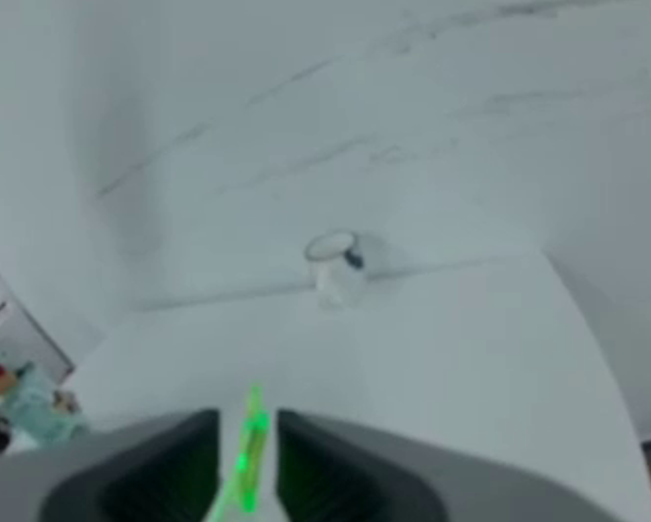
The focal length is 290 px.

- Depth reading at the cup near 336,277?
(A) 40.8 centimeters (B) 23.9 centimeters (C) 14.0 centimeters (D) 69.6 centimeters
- A
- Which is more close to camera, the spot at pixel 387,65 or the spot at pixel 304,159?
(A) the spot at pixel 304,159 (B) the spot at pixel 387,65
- B
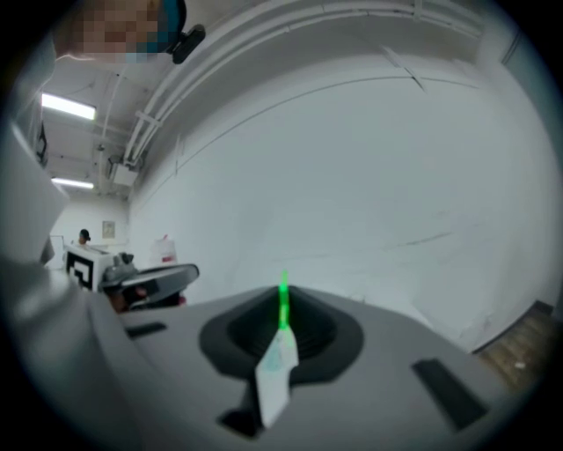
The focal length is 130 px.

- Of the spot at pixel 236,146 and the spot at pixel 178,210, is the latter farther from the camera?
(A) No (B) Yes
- B
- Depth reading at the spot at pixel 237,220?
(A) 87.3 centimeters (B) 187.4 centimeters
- A
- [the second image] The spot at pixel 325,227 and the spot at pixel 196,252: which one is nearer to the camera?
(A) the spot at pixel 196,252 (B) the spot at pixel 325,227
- B
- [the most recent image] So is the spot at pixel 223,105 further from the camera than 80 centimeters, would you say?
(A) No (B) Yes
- B
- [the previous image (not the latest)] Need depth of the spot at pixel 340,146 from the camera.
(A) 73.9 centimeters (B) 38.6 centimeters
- B
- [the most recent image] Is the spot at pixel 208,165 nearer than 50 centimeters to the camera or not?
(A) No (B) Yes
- A
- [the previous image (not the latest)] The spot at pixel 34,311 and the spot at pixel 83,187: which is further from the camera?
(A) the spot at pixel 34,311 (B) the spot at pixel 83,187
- A
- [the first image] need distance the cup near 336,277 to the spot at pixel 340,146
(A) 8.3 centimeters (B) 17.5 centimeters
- B
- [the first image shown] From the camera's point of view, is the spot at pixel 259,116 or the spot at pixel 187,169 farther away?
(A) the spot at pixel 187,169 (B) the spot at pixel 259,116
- A
